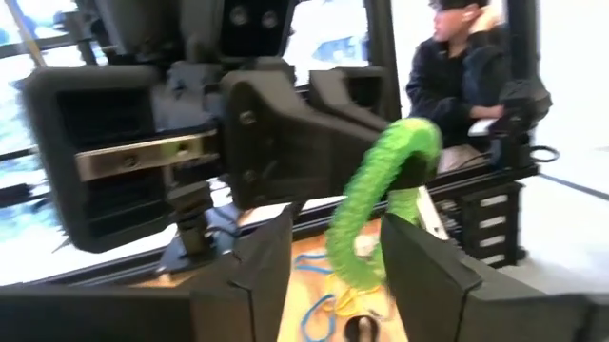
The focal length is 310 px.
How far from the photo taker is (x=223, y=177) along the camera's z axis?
0.485 ft

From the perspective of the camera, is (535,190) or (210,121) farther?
(535,190)

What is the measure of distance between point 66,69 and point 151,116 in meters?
0.030

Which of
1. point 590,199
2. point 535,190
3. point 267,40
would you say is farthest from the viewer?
point 535,190

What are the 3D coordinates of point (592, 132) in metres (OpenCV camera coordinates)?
(2.137, -0.312, 2.284)

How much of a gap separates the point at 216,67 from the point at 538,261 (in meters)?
1.816

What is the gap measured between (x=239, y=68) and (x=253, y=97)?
4.7cm

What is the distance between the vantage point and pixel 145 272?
50.4 centimetres

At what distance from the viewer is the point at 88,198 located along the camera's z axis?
9.8cm

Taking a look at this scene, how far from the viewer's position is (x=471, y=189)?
56.4cm

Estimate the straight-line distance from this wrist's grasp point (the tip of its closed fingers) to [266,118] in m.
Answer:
0.053

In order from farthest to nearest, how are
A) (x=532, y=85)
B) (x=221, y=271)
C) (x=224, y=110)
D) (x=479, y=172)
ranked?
(x=479, y=172), (x=532, y=85), (x=224, y=110), (x=221, y=271)

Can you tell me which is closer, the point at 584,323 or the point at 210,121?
the point at 584,323

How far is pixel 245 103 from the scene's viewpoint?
12.2 cm

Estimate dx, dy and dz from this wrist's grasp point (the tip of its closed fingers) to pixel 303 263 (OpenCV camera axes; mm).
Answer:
(-16, 118, 361)

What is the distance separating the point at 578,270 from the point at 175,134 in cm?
183.9

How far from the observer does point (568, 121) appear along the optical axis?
2360 millimetres

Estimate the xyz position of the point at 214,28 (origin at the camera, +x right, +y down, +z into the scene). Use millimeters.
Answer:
(-46, -72, 152)

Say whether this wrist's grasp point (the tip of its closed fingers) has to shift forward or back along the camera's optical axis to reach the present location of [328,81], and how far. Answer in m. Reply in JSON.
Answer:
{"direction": "forward", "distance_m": 0.042}

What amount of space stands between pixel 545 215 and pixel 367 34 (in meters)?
1.945

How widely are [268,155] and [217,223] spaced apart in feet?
1.439

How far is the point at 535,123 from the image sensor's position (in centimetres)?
53.9

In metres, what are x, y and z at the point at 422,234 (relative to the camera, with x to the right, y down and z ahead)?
(0.033, 0.017, 0.087)

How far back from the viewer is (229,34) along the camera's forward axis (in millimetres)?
153

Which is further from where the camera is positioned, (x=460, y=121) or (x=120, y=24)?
(x=460, y=121)

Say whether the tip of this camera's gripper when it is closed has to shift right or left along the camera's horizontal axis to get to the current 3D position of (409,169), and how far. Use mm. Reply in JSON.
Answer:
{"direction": "right", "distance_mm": 26}

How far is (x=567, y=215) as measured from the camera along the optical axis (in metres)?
1.761
